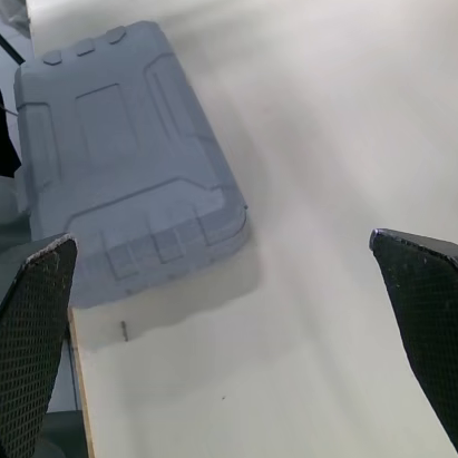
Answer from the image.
the case width across: 11.2cm.
